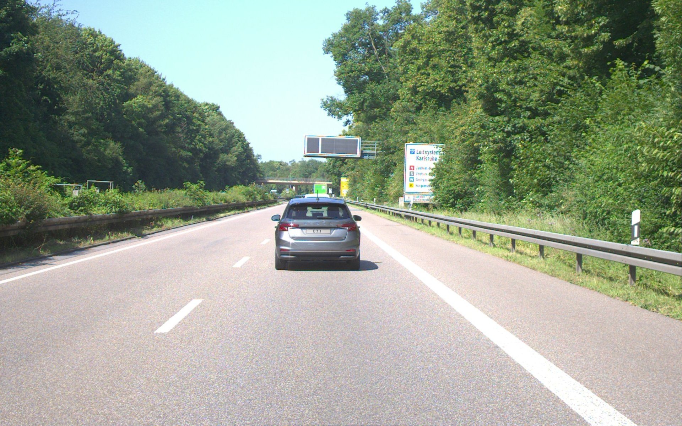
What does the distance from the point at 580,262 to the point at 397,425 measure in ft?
62.5

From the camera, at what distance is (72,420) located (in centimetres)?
823

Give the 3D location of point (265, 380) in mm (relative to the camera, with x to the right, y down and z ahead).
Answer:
(-608, 1424, 10153)

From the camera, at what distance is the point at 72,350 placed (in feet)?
39.4

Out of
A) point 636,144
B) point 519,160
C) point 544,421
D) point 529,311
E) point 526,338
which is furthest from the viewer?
point 519,160

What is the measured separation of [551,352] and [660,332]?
2.45 meters

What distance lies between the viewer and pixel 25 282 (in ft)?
68.3

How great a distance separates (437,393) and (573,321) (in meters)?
6.02

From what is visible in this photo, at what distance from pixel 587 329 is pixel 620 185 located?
1592 cm

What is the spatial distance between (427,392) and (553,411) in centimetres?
118

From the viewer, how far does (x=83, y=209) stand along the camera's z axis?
36.2 meters

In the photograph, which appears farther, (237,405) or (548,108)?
(548,108)

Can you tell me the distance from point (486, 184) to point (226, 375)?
48.7 metres

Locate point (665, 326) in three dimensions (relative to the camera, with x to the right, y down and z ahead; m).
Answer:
(3.89, 1.40, 14.49)

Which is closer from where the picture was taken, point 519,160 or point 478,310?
point 478,310

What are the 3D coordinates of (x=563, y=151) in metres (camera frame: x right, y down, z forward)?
(7.50, -1.90, 40.66)

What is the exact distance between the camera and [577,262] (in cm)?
2689

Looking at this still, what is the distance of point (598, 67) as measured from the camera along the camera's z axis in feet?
134

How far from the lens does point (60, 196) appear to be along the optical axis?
29.6 meters

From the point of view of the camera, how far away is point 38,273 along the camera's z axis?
2290 centimetres

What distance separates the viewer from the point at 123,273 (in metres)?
23.2

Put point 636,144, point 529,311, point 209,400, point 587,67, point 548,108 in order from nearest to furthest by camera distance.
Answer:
point 209,400 < point 529,311 < point 636,144 < point 587,67 < point 548,108

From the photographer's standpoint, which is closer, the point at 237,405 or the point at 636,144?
the point at 237,405
